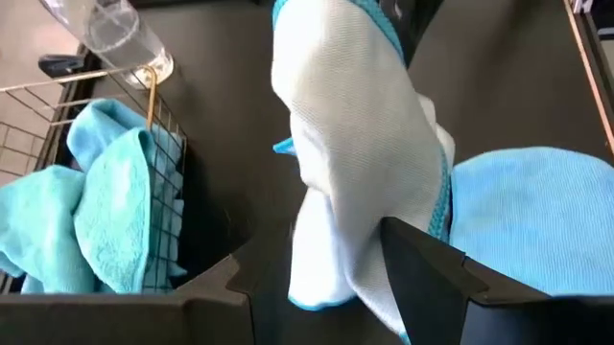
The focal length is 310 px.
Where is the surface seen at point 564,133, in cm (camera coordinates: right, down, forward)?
(29.5, -4.9, 35.6)

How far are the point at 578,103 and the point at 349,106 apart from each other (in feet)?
1.353

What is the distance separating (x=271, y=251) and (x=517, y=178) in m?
0.325

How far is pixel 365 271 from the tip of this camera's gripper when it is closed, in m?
0.022

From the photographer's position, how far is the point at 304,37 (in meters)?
0.093

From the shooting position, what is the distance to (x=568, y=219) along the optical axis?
27.1 cm

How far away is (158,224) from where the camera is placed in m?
0.319

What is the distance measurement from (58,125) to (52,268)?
11.59 inches

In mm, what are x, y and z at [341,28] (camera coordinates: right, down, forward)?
(9, -44, 93)

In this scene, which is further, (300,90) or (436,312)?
(300,90)

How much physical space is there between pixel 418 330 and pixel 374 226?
0.042 meters

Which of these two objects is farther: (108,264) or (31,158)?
(31,158)

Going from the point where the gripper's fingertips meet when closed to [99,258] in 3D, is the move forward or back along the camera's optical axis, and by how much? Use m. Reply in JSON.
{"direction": "forward", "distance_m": 0.145}

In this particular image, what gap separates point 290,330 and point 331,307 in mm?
51

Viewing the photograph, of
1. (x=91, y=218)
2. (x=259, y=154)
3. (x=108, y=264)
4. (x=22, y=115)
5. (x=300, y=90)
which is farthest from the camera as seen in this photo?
(x=22, y=115)

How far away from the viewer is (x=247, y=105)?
0.438 metres

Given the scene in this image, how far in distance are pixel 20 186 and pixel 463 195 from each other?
463 millimetres

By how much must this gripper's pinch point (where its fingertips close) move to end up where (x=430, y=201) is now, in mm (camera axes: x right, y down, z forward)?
(37, -9, 12)

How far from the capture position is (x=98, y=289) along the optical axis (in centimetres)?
28.6

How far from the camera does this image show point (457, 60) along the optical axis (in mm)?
409

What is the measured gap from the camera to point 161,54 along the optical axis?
0.463m

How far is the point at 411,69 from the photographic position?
41.7 centimetres

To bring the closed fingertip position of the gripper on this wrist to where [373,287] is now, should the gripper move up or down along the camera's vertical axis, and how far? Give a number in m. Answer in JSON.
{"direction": "down", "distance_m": 0.023}

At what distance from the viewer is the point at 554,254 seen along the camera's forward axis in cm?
26.4

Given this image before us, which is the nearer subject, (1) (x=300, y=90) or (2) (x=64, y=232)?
(1) (x=300, y=90)

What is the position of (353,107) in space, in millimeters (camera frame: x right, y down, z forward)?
(14, -22, 99)

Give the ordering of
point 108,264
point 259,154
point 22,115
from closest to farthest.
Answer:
point 108,264, point 259,154, point 22,115
